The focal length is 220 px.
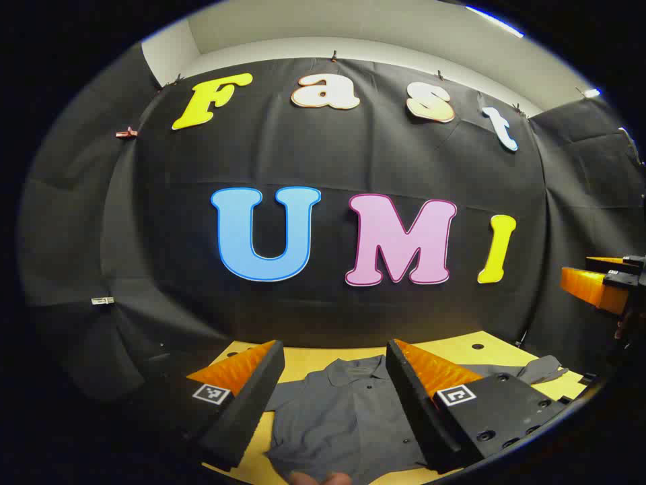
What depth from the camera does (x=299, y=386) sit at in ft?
1.61

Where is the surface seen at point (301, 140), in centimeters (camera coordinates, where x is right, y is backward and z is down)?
(-7.4, -61.6, -36.9)

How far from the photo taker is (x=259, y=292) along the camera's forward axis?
66.8 centimetres

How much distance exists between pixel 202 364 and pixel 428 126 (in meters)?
1.34

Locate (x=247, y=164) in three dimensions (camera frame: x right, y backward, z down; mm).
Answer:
(-242, -613, -279)

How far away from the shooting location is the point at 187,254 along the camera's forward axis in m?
0.63

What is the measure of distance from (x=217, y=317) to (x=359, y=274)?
0.54 metres

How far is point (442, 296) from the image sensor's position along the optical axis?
66.8 cm

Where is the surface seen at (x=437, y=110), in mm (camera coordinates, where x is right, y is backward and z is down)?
(431, -603, -590)

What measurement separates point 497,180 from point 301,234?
2.565ft

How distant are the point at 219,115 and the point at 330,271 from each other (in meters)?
0.75

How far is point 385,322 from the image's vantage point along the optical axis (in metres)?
0.69

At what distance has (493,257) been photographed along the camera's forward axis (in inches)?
25.27

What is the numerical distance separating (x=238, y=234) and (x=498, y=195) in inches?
37.23

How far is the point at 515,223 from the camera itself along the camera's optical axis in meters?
0.62

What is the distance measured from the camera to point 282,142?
2.015ft

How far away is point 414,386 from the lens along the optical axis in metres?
0.07

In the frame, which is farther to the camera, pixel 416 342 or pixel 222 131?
pixel 416 342

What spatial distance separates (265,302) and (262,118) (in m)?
0.70
